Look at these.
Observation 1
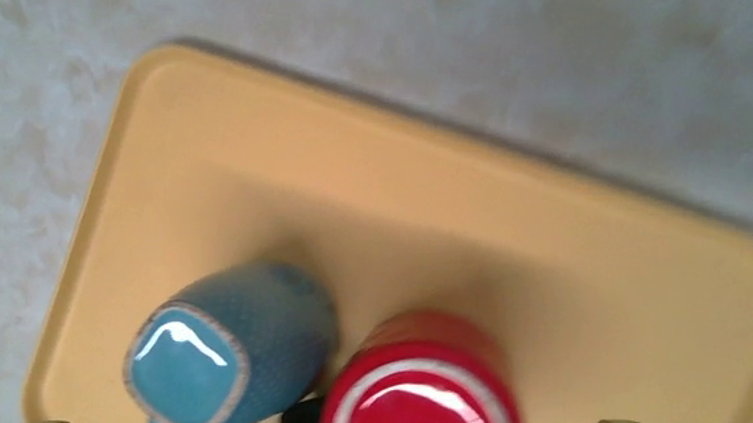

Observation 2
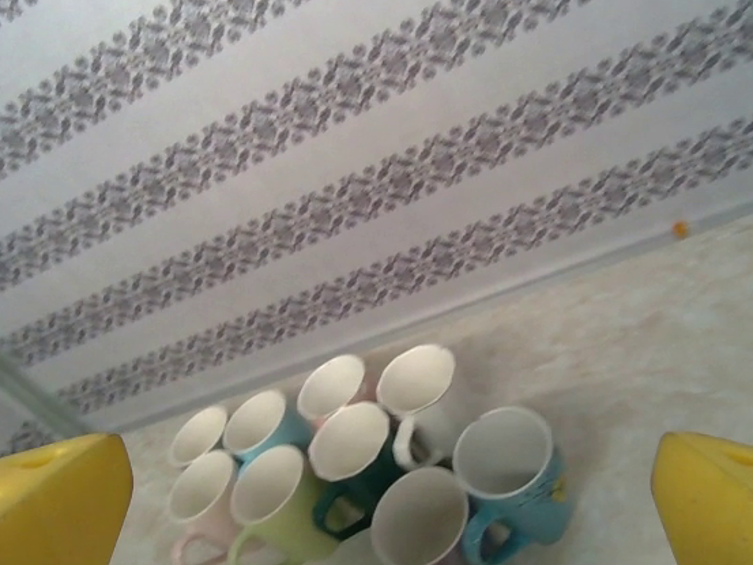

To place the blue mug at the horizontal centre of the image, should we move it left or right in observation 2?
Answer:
left
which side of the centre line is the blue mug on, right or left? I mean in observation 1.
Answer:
left
